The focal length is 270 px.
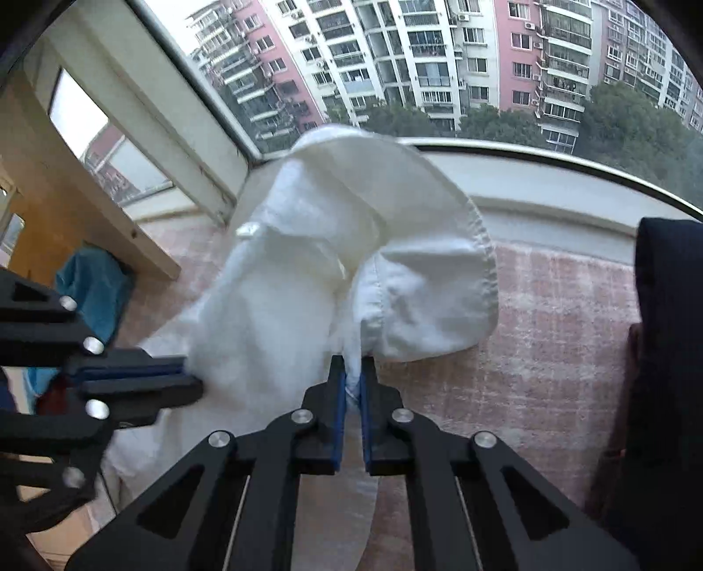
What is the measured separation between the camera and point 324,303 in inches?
5.29

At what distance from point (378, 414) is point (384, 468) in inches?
0.74

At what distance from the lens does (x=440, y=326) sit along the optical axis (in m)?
0.119

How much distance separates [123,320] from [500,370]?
44.5cm

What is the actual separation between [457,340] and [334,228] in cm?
8.2

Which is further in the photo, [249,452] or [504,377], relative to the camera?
[504,377]

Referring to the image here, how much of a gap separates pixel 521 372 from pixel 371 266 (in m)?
0.115

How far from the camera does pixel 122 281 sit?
0.285m

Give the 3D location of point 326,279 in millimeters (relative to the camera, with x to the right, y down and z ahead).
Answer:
(-13, -7, 137)

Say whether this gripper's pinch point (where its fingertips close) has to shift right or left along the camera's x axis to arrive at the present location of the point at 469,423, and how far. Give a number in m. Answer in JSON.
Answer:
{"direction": "right", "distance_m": 0.069}

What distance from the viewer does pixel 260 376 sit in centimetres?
11.9

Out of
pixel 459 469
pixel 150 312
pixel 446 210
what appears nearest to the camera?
pixel 459 469

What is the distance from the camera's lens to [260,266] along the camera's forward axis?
0.123 m

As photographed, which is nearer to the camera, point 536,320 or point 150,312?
point 536,320

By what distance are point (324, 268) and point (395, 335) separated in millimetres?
49

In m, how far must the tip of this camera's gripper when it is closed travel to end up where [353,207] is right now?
0.080

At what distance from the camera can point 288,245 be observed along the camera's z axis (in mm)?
128

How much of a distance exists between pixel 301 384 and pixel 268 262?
59 millimetres

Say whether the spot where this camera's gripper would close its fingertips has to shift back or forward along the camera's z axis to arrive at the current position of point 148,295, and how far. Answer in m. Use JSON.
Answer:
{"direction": "forward", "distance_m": 0.156}

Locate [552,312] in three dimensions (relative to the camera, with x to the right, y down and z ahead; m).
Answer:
(0.133, 0.013, 0.145)

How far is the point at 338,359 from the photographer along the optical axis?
0.372 ft

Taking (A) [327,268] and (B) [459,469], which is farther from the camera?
(A) [327,268]

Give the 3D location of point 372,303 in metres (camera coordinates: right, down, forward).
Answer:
(0.009, 0.004, 0.117)

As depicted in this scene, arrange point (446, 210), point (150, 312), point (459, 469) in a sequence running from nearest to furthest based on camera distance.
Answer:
point (459, 469) < point (446, 210) < point (150, 312)

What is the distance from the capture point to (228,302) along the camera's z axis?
0.117 meters

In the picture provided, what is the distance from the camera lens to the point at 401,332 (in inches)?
4.62

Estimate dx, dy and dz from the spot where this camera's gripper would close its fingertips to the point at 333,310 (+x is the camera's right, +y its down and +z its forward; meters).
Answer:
(-0.010, -0.028, 0.005)
